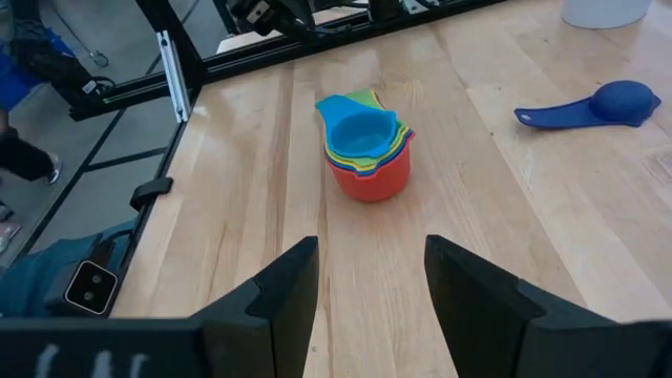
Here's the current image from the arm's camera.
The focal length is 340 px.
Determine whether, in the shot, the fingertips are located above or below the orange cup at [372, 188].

Below.

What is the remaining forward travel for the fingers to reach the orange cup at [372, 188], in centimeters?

About 20.1 cm.

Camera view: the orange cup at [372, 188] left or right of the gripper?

Right.

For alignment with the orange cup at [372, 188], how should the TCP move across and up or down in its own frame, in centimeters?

Right 2.2 cm / down 5.3 cm.

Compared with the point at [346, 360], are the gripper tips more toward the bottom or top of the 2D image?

Top.

